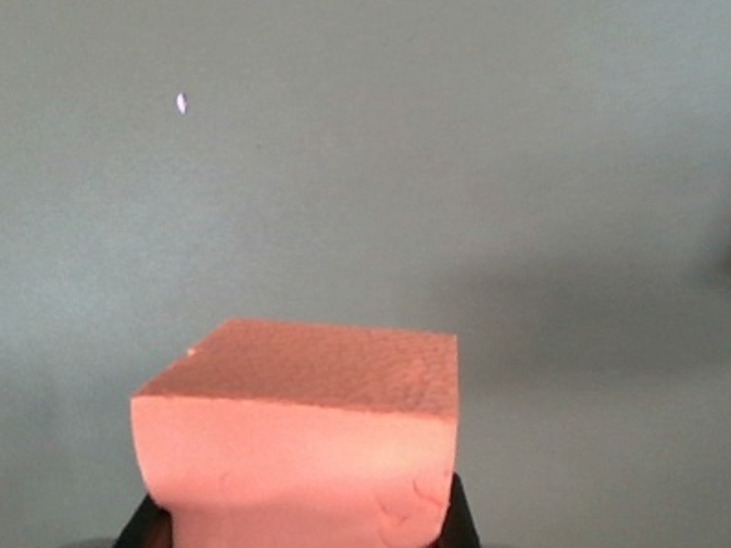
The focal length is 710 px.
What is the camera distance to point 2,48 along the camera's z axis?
33.3cm

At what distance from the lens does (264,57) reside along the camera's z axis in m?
0.322

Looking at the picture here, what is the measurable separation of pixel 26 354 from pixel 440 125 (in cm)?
23.0

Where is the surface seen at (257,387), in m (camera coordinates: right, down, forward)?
(-0.021, 0.022, 0.135)

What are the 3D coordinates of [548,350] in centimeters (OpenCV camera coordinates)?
(8.3, 3.5, 32.5)

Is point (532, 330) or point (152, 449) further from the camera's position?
point (532, 330)

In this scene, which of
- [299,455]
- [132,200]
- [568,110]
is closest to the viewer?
[299,455]

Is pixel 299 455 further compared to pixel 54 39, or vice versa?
pixel 54 39

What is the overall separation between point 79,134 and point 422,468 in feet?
0.898

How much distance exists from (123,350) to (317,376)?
227 mm

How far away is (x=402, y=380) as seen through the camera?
5.80 inches

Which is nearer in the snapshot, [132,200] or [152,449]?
[152,449]

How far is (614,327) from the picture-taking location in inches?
12.65

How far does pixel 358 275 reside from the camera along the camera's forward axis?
0.329m

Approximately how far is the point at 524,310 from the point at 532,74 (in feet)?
0.346

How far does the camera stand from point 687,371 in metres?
0.320

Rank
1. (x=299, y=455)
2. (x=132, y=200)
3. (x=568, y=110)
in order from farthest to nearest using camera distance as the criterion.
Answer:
(x=132, y=200), (x=568, y=110), (x=299, y=455)

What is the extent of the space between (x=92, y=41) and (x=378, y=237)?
0.163m

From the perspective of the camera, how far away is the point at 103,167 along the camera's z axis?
1.098ft

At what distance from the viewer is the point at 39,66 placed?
33.2cm

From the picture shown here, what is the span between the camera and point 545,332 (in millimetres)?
324

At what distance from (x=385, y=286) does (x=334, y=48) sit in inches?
4.36

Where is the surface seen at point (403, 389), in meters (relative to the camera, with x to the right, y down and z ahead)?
(0.007, 0.023, 0.140)
